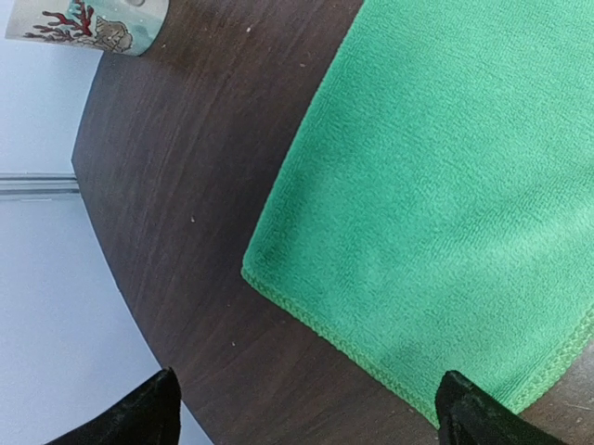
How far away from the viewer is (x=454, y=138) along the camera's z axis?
106 millimetres

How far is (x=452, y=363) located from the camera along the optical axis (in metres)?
0.11

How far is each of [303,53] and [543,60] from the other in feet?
0.37

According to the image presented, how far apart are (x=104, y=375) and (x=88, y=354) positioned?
0.099 feet

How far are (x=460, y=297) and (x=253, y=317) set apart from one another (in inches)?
4.51

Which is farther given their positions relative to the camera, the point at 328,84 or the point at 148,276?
the point at 148,276

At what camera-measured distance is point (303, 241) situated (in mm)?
142

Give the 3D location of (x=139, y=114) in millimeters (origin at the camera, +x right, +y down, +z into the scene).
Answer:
(-151, -107, 244)

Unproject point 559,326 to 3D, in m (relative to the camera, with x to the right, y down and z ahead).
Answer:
(0.092, 0.034, 0.083)

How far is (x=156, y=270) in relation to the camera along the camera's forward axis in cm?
23.5

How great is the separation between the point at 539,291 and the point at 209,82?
0.21m

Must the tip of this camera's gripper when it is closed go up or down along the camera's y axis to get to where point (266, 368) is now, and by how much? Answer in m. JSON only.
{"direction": "down", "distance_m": 0.028}

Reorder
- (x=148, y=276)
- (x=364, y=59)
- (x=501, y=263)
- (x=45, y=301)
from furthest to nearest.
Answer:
(x=45, y=301)
(x=148, y=276)
(x=364, y=59)
(x=501, y=263)

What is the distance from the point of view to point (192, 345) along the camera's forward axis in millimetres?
214

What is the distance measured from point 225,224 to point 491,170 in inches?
5.65

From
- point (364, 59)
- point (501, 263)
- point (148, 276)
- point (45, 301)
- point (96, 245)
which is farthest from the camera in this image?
point (96, 245)

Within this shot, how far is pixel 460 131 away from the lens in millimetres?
104

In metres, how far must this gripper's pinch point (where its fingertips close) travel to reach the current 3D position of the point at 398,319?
0.05

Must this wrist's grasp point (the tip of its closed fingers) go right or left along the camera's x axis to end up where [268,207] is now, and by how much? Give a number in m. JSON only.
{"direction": "left", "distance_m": 0.018}

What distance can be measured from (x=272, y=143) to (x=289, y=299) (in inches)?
3.18

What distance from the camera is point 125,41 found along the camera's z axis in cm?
21.4

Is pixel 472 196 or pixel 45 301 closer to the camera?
pixel 472 196

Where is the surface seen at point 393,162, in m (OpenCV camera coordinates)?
(0.036, -0.028, 0.121)

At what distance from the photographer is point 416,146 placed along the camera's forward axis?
114 millimetres

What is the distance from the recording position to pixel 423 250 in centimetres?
11.4

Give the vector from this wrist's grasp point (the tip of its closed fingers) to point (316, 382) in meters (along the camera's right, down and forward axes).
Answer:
(0.005, 0.028, 0.061)

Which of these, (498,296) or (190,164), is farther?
(190,164)
